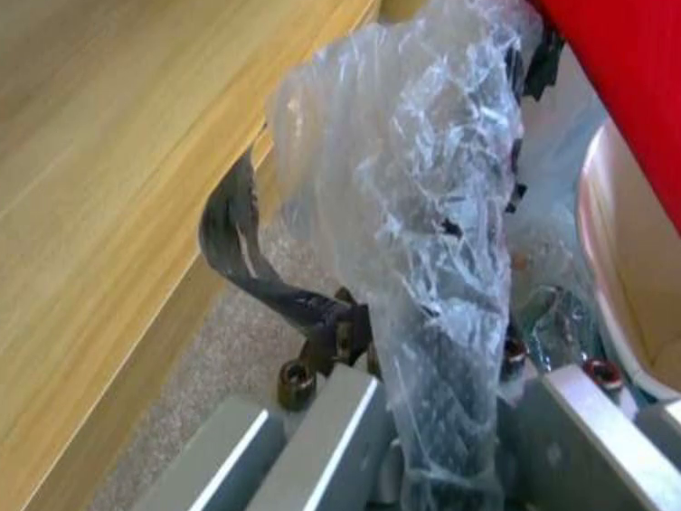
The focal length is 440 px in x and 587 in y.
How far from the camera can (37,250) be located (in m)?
0.317

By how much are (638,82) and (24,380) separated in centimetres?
33.8

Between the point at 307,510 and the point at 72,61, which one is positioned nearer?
the point at 307,510

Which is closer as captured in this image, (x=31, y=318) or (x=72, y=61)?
(x=31, y=318)

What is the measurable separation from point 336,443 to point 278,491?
1.2 cm

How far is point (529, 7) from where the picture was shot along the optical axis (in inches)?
4.54

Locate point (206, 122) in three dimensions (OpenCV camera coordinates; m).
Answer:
(-0.111, -0.084, 0.377)

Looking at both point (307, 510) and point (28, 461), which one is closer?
point (307, 510)

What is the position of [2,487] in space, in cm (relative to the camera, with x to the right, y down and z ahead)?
(-19.1, 9.9, 26.4)

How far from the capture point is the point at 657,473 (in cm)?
6.8

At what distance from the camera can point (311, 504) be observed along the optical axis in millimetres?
72

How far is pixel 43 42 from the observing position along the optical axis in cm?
38.1

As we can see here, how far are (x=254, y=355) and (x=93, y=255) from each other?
0.475 ft

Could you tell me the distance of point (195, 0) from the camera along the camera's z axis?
0.426 metres

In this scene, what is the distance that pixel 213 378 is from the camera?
0.394 meters

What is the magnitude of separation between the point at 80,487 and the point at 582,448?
1.118ft

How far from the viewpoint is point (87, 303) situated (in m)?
0.309

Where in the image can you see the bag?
(414,193)
